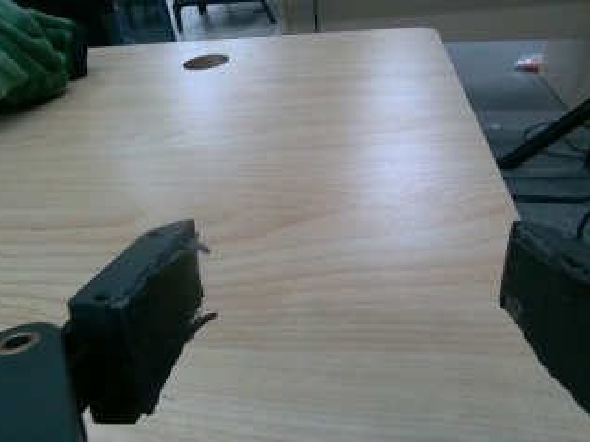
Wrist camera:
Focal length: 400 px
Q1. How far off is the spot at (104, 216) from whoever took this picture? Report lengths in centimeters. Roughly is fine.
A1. Approximately 23 cm.

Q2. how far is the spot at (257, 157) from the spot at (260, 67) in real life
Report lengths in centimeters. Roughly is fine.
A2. Approximately 18 cm.

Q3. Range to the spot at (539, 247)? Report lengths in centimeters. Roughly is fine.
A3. Approximately 8 cm.

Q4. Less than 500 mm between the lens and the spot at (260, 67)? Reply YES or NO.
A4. YES.

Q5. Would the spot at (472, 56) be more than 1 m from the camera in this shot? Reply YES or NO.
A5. YES.

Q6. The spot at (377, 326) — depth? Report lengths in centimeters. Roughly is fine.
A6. Approximately 15 cm.

